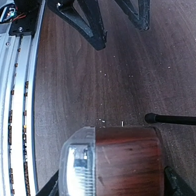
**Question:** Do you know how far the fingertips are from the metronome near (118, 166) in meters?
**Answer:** 0.035

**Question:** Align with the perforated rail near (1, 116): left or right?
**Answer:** left

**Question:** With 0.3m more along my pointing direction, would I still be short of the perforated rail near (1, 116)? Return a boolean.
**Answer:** false

